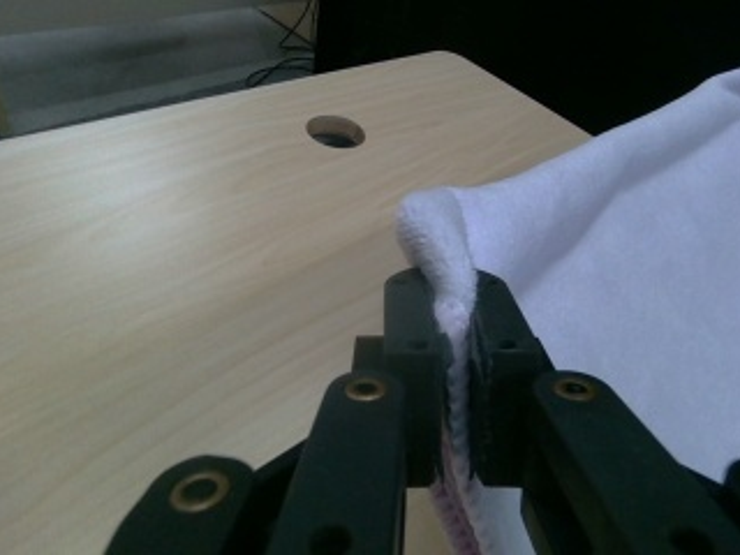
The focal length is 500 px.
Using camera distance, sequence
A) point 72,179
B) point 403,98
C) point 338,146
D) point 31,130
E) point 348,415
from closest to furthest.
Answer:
point 348,415
point 72,179
point 338,146
point 403,98
point 31,130

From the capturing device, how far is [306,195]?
357 millimetres

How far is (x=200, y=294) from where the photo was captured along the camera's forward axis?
281mm

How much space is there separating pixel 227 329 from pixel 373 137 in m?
0.228

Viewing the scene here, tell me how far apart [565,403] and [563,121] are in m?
0.532

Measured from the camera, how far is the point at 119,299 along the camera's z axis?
10.60 inches

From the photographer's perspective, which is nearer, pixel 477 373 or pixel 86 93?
pixel 477 373

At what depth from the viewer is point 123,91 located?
153.5 cm

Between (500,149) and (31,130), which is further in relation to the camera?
(31,130)

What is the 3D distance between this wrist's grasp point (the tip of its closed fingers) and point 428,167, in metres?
0.318

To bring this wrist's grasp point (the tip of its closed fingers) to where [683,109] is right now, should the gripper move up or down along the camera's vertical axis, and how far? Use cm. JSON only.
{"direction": "up", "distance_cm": 9.4}

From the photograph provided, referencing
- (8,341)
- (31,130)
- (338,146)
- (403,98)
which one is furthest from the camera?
(31,130)

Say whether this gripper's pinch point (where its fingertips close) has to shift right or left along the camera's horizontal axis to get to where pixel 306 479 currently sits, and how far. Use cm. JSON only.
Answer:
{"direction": "left", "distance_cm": 2.2}

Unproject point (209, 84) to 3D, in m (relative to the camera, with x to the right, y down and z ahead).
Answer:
(-0.524, -0.634, 1.668)

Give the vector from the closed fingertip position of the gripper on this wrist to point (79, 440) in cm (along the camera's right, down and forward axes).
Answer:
(-13.8, 6.2, 10.5)

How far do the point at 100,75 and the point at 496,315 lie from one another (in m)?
1.808

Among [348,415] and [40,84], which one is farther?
[40,84]

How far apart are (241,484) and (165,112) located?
39.1 centimetres

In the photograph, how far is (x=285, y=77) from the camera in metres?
1.805

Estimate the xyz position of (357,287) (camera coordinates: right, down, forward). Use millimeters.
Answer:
(-7, 6, 307)

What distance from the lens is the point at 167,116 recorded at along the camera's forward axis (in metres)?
0.388

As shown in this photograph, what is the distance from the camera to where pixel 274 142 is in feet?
1.292

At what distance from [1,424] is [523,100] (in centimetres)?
52.6

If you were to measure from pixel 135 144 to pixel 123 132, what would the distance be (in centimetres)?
1.6

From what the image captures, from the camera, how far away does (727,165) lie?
27.1 centimetres

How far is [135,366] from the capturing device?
0.245 m

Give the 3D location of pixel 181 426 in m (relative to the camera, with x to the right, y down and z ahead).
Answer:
(-0.085, 0.067, 0.230)
